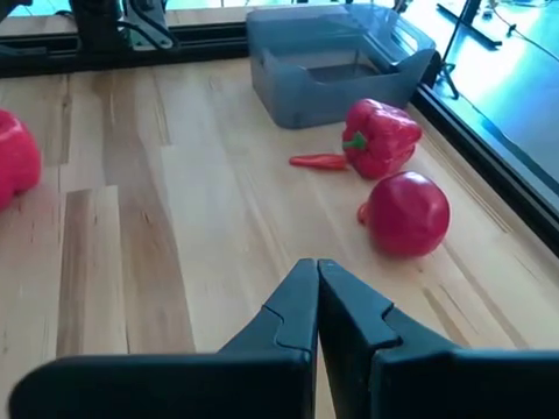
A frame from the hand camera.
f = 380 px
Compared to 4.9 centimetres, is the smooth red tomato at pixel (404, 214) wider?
yes

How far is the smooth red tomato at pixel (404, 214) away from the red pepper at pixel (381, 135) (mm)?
94 millimetres

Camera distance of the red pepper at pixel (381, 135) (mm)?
350 millimetres

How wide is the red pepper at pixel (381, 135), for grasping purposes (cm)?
7.4 centimetres

